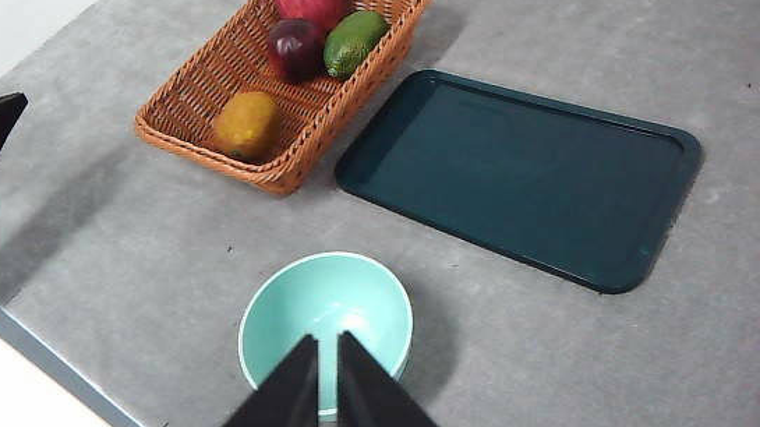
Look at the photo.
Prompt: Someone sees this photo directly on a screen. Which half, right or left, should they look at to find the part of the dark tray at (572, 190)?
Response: Right

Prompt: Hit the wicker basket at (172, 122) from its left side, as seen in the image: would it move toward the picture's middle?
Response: Yes

